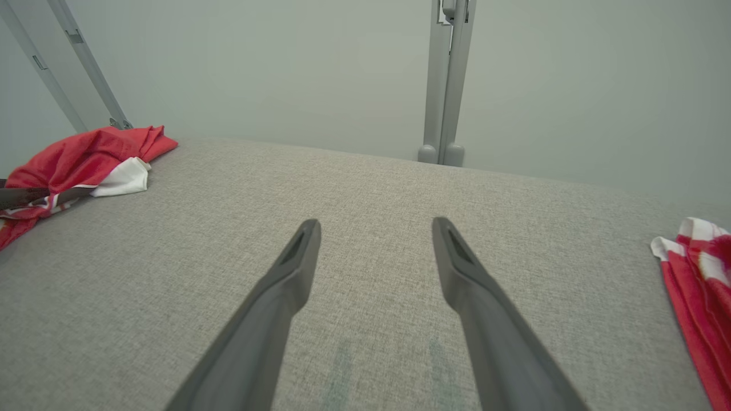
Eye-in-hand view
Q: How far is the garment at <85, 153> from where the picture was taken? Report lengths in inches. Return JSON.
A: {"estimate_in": 10.6}
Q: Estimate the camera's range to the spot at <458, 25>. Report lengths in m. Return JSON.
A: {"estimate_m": 0.471}
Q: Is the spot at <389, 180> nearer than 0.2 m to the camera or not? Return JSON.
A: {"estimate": false}
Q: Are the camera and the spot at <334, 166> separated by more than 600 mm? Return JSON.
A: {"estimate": false}
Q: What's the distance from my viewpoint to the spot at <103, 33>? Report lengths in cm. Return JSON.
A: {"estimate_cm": 69.2}
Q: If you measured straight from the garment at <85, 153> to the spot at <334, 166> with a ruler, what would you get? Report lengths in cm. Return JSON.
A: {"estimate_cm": 25.2}
